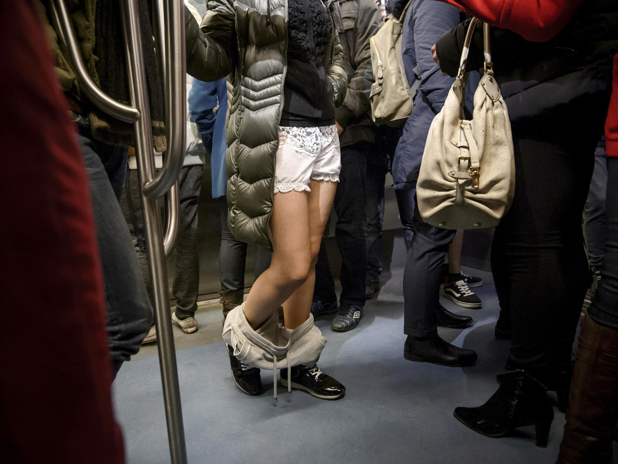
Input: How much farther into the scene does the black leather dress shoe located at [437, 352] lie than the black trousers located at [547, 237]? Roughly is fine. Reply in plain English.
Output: I'd say 0.6 m.
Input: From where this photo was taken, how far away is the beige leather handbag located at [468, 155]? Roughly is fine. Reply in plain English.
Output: Roughly 1.5 m from the viewpoint.
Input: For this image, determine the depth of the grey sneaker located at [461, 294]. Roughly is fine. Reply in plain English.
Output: About 2.8 m from the camera.
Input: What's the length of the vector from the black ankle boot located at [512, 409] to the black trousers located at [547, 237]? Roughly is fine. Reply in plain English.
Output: I'd say 0.5 m.
